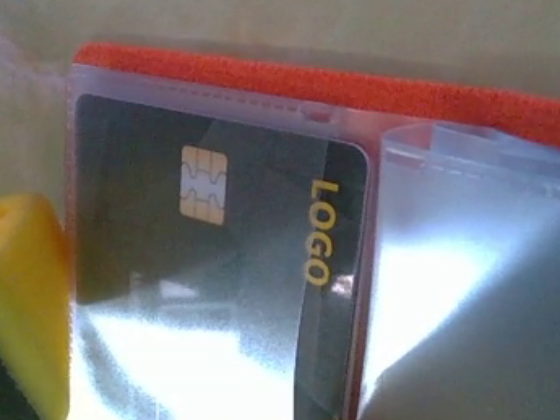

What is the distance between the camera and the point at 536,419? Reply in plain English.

Somewhere near 76 millimetres.

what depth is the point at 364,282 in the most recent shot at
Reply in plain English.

87 millimetres from the camera.

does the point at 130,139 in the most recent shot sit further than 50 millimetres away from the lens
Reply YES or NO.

YES

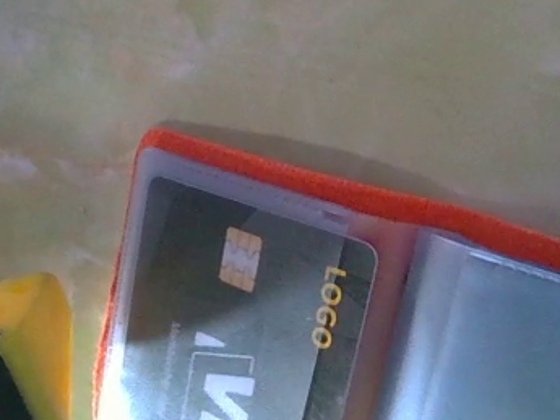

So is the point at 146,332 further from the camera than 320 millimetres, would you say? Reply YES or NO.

NO

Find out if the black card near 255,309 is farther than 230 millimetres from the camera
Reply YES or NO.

NO

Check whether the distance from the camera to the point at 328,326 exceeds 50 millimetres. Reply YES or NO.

YES

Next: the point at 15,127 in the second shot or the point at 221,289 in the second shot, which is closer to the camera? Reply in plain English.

I'd say the point at 221,289 in the second shot.

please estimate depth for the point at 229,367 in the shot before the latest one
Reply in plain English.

About 105 millimetres from the camera.

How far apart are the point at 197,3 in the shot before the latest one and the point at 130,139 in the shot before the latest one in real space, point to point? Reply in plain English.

Roughly 25 millimetres.

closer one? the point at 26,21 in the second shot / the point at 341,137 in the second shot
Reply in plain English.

It looks like the point at 341,137 in the second shot is nearer.

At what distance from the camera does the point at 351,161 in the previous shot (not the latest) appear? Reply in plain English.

The camera is 83 millimetres from the point at 351,161 in the previous shot (not the latest).

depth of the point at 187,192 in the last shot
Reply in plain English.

Somewhere near 133 millimetres.

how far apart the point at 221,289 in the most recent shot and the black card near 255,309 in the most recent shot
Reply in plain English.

9 millimetres

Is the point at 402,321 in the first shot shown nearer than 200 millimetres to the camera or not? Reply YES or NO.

YES

